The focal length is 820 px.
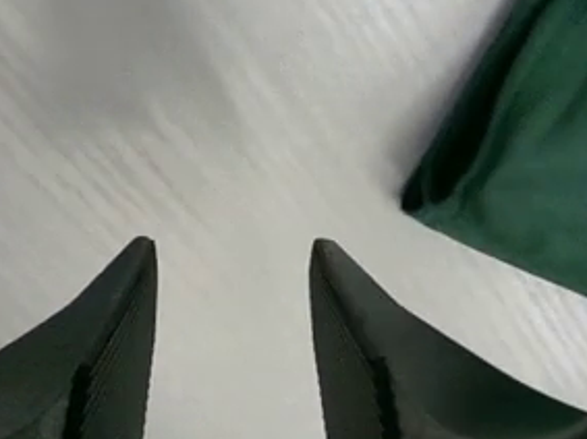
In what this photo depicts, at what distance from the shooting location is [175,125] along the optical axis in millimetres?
172

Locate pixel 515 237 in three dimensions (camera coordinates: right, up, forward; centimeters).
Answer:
(5.2, -0.4, 19.7)

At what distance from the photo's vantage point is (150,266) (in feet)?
0.458

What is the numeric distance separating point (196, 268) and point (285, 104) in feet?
0.150

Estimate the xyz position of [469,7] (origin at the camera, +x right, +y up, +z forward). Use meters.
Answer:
(0.037, 0.045, 0.171)

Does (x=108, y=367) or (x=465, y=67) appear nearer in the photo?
(x=108, y=367)

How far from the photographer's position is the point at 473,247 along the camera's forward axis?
0.199 metres

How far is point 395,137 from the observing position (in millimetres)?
184

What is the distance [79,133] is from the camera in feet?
0.554

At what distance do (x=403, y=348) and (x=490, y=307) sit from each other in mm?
126

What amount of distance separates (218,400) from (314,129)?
8.0cm

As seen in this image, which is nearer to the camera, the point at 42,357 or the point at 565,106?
the point at 42,357

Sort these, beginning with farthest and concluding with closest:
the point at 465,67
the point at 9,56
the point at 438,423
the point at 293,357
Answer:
the point at 293,357 > the point at 465,67 > the point at 9,56 > the point at 438,423

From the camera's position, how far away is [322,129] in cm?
18.0

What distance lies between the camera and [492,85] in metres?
0.180

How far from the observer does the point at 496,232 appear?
0.195 m

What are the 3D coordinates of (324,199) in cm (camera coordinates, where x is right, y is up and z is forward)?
(0.7, 0.5, 19.0)

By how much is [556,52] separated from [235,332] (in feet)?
0.328

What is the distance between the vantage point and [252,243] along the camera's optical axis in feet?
0.630

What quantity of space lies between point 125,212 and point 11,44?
45mm

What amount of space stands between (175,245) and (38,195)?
0.109ft

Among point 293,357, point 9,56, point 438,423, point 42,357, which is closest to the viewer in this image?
point 438,423

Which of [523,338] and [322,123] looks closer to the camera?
[322,123]
